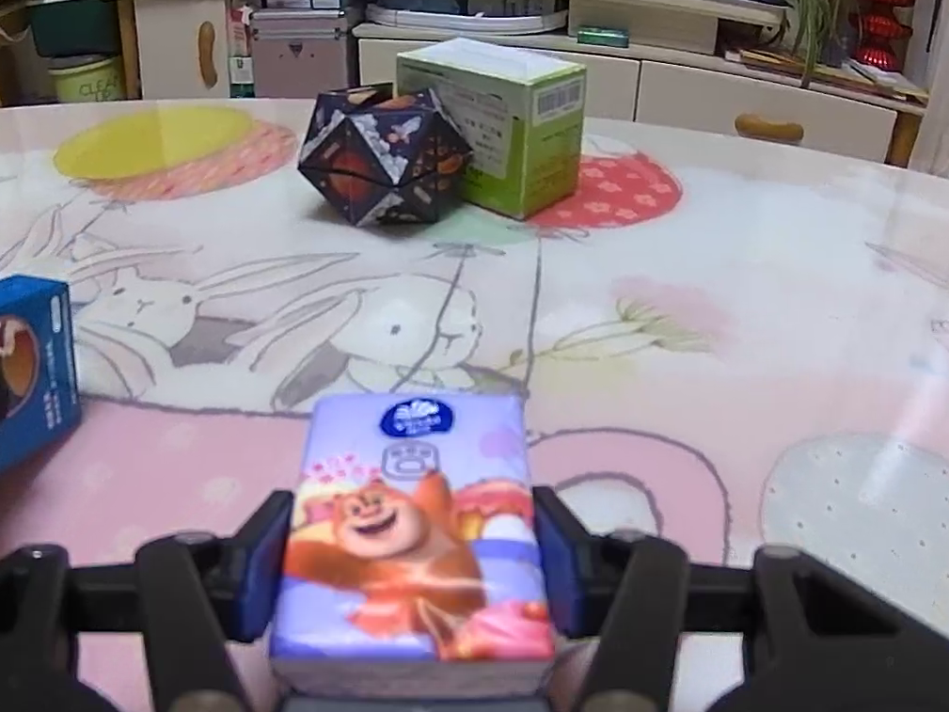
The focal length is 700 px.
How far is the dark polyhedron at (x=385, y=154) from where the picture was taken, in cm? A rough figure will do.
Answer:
28cm
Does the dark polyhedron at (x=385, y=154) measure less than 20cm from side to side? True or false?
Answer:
true
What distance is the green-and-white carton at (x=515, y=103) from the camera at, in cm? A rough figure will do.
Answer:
29cm
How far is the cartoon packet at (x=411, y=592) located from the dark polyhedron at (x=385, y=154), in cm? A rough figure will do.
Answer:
22cm
